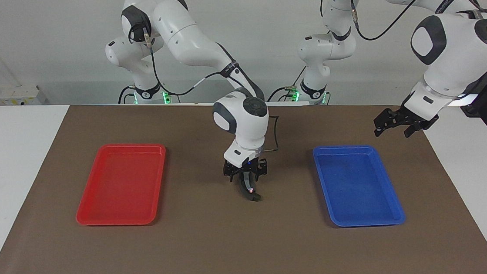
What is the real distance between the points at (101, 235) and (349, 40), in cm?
118.8
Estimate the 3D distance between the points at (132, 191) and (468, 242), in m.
1.17
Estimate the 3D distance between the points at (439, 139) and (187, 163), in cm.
108.3
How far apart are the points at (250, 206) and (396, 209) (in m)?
0.51
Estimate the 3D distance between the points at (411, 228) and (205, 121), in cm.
87.7
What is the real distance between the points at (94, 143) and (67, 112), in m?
0.25
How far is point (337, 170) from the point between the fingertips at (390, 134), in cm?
28.0
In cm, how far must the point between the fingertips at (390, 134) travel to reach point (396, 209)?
30.9
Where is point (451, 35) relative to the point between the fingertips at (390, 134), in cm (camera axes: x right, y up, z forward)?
-2.4, 18.2, -24.8
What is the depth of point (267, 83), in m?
1.95
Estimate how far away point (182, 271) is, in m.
0.82
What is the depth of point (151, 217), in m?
0.90
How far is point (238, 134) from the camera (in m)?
0.78
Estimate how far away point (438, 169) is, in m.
1.06
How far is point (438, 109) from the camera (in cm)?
58.9
